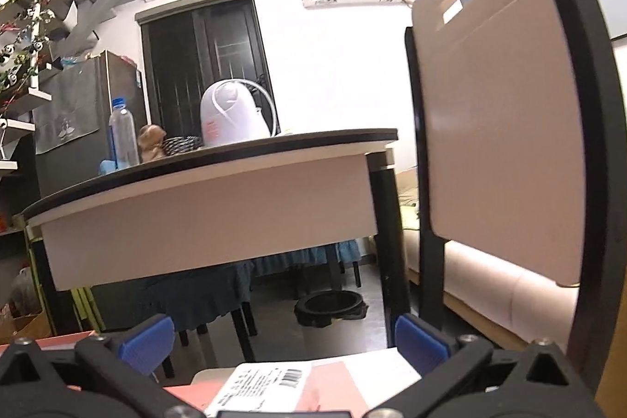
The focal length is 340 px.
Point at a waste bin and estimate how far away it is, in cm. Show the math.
Pixel: (326, 315)
Opposite edges: (303, 327), (363, 318)
Apparent size = √((363 - 303)² + (327 - 318)²) = 61 px
Real size ≈ 19.0 cm
Distance = focal length · real size / apparent size = 340 · 19.0 / 61 = 105.9 cm
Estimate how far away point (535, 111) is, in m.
0.201
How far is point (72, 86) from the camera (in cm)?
164.5
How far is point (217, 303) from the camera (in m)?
1.217
